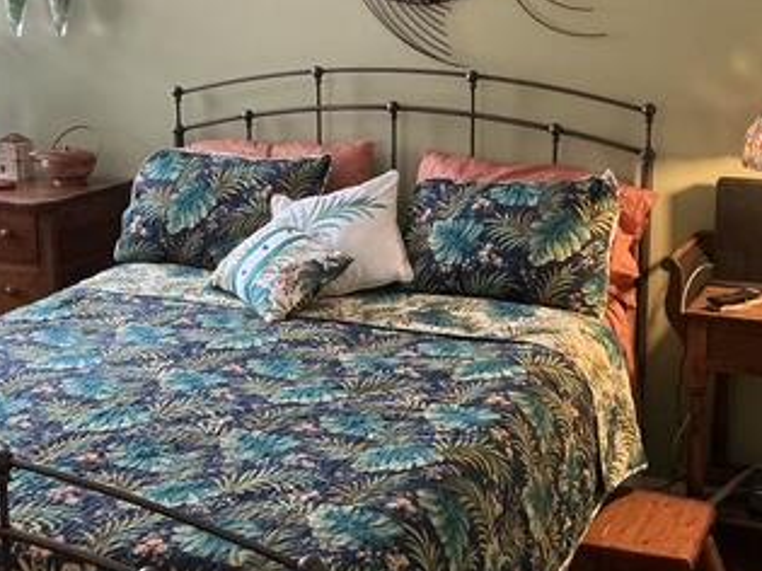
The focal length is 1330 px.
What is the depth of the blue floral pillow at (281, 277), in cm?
339.1
